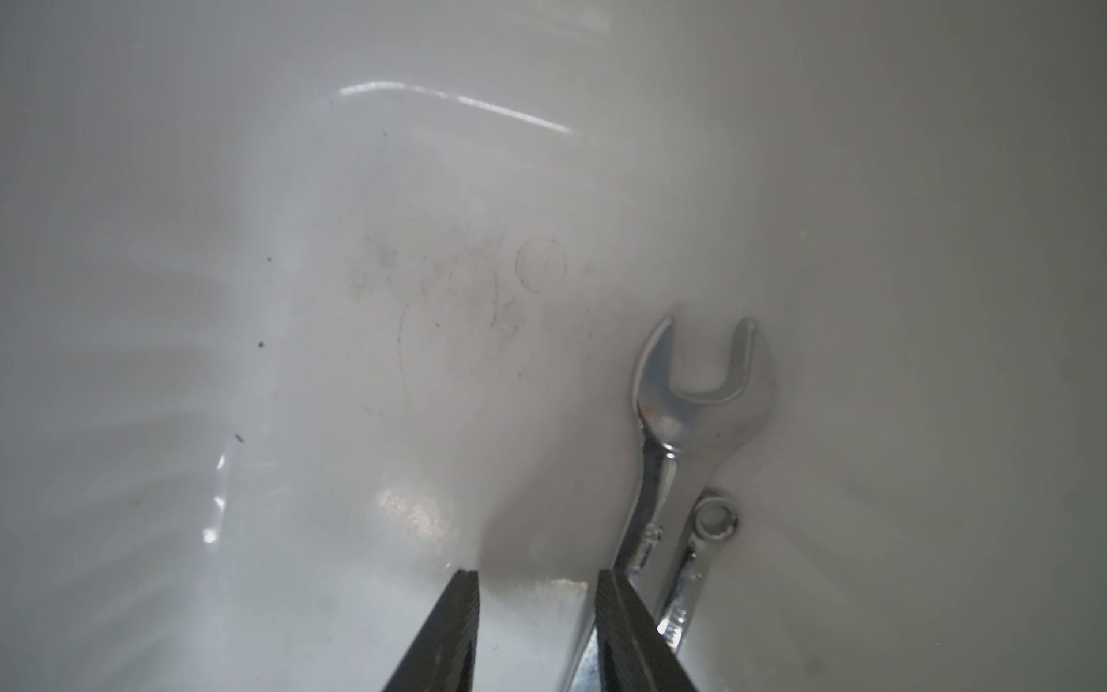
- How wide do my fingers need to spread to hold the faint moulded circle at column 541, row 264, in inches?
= 0.5
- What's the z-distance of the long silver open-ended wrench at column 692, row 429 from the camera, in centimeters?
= 9.8
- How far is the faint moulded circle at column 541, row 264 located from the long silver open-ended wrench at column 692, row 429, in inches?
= 2.1
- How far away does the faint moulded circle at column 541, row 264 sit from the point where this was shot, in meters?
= 0.089
